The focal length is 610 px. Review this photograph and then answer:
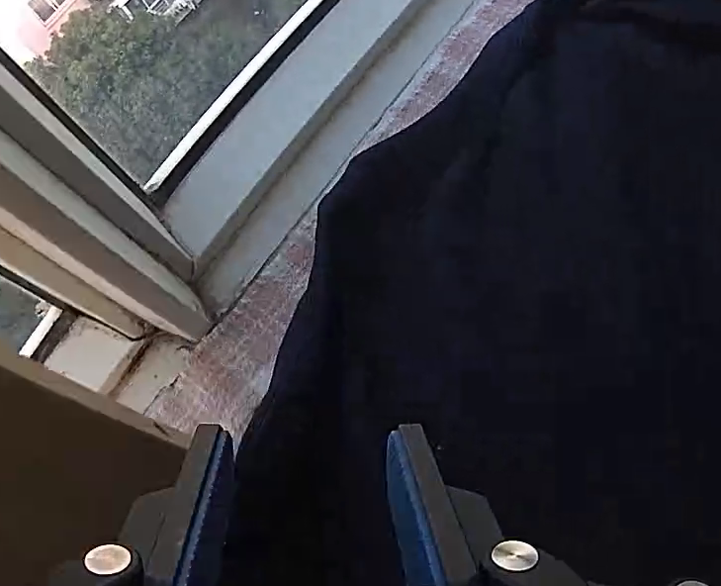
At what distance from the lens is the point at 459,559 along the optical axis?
78mm

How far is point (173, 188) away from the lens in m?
0.403

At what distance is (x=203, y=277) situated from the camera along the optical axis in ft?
1.232

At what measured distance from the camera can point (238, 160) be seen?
39.7 cm

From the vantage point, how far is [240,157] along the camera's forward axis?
1.306ft

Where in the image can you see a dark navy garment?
(665, 304)
